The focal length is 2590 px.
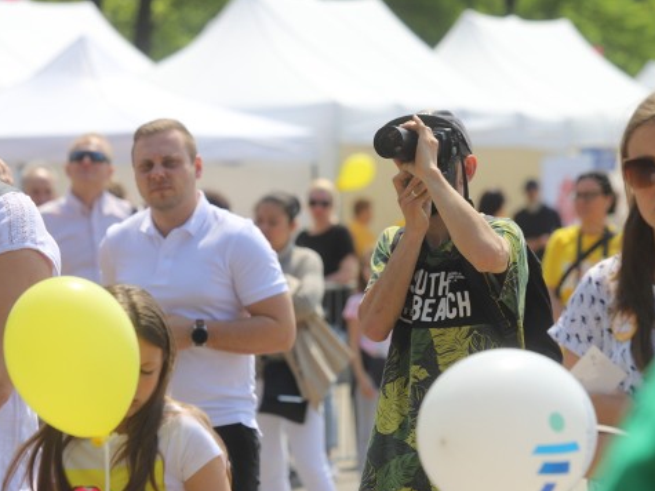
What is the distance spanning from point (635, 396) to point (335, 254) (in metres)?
15.9

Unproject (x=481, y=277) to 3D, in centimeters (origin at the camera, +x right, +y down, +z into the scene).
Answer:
(41, 9, 681)

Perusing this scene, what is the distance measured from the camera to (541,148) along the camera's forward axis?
112ft

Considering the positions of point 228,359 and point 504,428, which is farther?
point 228,359

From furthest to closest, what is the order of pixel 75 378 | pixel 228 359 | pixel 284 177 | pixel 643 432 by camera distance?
pixel 284 177
pixel 228 359
pixel 75 378
pixel 643 432

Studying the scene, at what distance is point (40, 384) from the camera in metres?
5.57

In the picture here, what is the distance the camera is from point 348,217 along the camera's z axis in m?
40.1

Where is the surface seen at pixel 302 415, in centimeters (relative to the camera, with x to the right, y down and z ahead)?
(-13, 90, 1375)

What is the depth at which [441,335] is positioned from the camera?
684 centimetres

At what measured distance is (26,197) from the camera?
633 centimetres

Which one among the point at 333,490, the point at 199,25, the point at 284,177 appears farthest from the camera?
the point at 199,25

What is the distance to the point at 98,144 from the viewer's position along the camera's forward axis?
14057 millimetres

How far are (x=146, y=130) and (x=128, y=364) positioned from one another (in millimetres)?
4010

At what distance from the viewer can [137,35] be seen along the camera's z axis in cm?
5384

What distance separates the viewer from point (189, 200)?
938 centimetres

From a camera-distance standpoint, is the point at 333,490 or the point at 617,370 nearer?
the point at 617,370

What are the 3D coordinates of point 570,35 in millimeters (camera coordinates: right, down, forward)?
(4346, -3765, 46408)

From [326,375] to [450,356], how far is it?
279 inches

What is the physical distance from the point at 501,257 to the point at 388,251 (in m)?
0.58

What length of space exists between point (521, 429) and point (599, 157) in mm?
30869

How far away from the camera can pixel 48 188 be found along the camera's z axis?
1593 centimetres

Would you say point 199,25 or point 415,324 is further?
point 199,25

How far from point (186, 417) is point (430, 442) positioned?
2.29 meters
